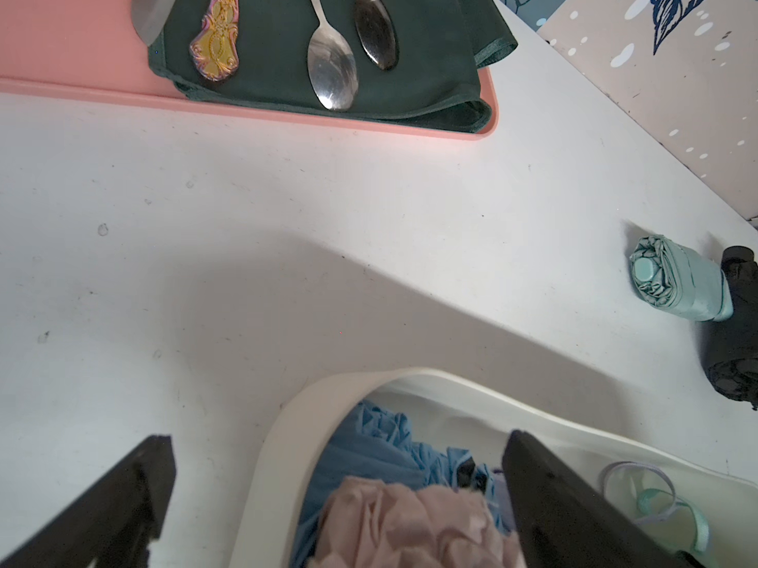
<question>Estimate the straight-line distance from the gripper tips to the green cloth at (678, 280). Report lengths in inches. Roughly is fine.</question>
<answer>Around 16 in.</answer>
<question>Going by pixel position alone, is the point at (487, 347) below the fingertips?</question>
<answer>No.</answer>
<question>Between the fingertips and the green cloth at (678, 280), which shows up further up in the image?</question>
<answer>The green cloth at (678, 280).</answer>
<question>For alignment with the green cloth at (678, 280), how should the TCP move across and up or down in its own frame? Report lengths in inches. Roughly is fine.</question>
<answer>Right by 13 in / down by 3 in.</answer>
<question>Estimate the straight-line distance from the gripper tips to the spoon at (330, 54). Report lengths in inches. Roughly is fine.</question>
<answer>Around 9 in.</answer>
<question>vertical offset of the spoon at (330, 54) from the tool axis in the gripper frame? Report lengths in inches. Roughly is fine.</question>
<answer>Up by 4 in.</answer>
